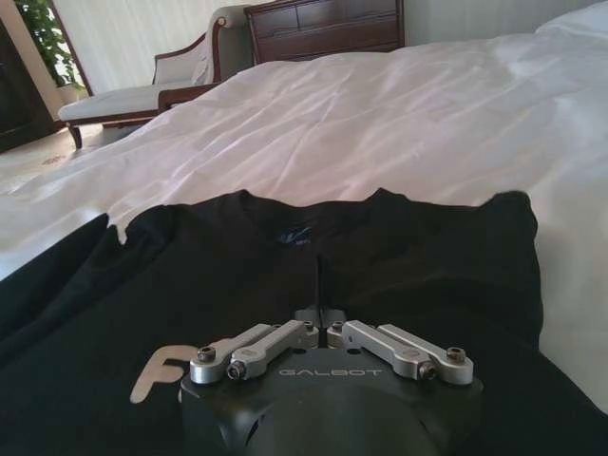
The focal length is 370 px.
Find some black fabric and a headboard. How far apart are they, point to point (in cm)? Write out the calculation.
Black fabric: at (203, 271), depth ≈ 34.8 cm
Headboard: at (290, 28), depth ≈ 279.2 cm
Difference across the image ≈ 156.8 cm
Depth difference = 279.2 - 34.8 = 244.4 cm
Total distance = √(difference across the image² + depth difference²) = √(156.8² + 244.4²) = 290.4 cm
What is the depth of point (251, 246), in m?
0.369
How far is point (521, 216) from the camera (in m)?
0.284
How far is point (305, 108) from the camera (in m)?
0.785
